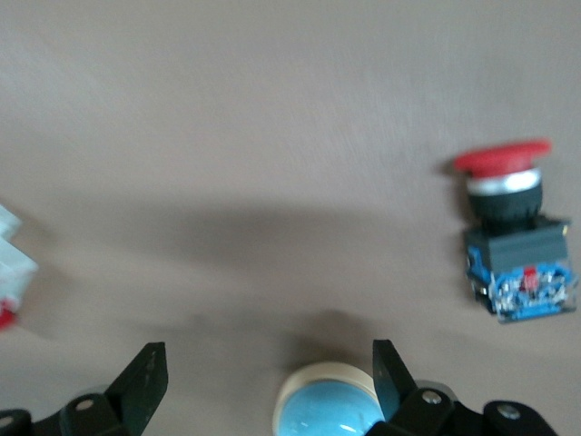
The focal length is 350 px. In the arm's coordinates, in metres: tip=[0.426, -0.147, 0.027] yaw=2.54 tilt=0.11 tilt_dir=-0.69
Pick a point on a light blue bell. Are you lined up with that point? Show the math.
Light blue bell: at (330, 407)
Going straight down, the gripper lands at: (279, 320)
Gap right in the image ≈ 0.029 m
Gap up in the image ≈ -0.035 m
Image right, in the arm's axes = (cos(yaw), sin(yaw)) = (cos(2.54), sin(2.54)) = (-0.824, 0.566)
Image up, in the arm's axes = (-sin(yaw), cos(yaw)) = (-0.566, -0.824)
Move = gap right × image right + gap up × image up = 0.029 × (-0.824, 0.566) + (-0.035) × (-0.566, -0.824) = (-0.004, 0.045) m
New position = tip + move = (0.426, -0.147) + (-0.004, 0.045) = (0.422, -0.102) m
Distance to move = √((-0.004)² + 0.045²) = 0.045 m
Lined up (within 0.02 m)? 0.045 ≥ 0.02, so no
